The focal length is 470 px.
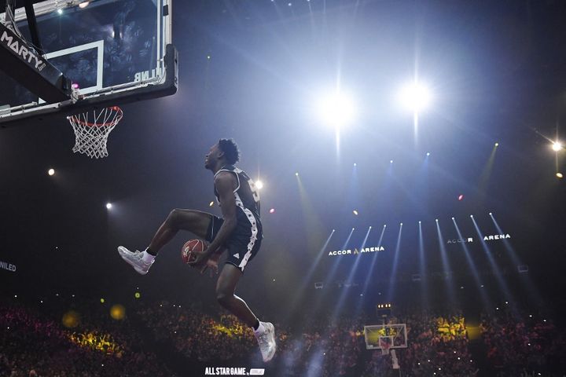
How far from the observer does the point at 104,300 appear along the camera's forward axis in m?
17.1

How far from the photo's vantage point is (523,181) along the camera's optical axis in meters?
13.9

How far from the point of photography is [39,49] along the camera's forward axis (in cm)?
391

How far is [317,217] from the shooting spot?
16.2 metres

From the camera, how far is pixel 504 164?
13.4 meters

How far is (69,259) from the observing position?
16422 mm

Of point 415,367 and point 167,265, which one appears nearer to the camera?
point 415,367

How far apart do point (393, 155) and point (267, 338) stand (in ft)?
31.3

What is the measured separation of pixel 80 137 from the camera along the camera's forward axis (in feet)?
24.4

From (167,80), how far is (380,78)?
7684mm

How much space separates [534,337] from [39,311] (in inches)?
617

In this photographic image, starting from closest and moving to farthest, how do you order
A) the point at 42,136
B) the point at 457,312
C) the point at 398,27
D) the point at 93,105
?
1. the point at 93,105
2. the point at 398,27
3. the point at 42,136
4. the point at 457,312

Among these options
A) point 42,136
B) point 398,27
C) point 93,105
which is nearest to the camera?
point 93,105

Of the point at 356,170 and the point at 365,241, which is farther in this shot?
the point at 365,241

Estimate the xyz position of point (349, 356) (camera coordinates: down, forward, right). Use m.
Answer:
(5.32, 14.70, 2.10)

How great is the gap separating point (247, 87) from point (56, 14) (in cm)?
662

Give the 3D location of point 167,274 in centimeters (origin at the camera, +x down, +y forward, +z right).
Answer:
(328, 1775, -442)

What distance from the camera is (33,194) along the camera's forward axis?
13.8 m

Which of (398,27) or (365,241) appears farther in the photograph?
(365,241)

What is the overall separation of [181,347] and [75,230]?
5404mm

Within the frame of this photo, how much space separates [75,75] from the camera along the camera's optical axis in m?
4.42

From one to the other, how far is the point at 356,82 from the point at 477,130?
3.72m

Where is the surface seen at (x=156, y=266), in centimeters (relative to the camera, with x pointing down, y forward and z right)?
(294, 1752, -477)
